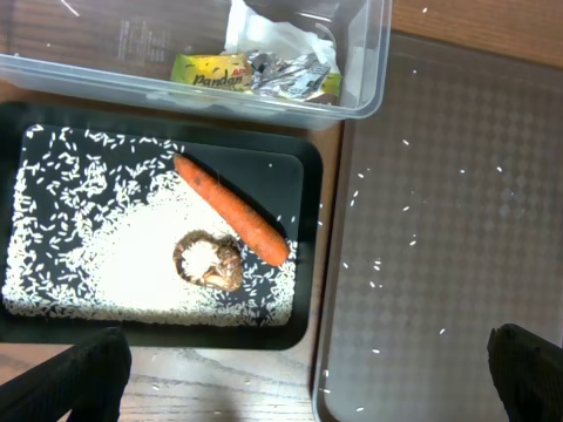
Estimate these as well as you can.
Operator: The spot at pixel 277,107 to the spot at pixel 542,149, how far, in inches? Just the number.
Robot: 12.5
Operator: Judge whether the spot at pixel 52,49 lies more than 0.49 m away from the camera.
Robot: No
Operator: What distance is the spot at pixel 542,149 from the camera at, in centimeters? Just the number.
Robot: 40.4
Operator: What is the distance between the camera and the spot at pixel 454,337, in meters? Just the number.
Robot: 0.390
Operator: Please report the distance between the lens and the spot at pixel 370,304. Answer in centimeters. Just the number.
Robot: 37.9
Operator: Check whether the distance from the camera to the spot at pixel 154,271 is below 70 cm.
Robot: Yes
